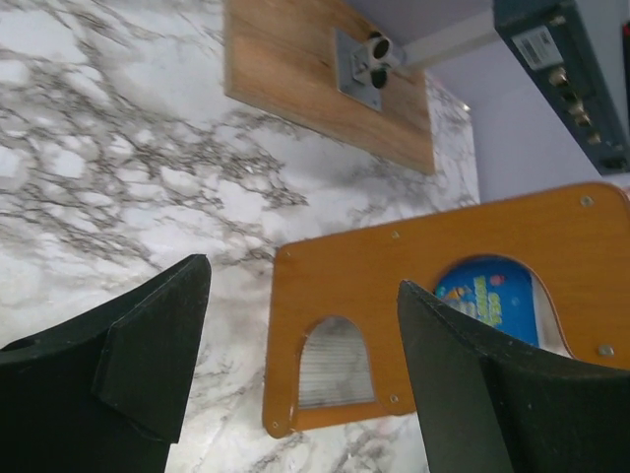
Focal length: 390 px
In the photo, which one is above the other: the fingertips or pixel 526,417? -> the fingertips
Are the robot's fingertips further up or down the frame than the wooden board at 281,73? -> down
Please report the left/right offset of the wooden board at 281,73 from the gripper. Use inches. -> 1.4 in left
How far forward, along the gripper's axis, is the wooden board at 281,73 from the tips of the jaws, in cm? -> roughly 36.2 cm
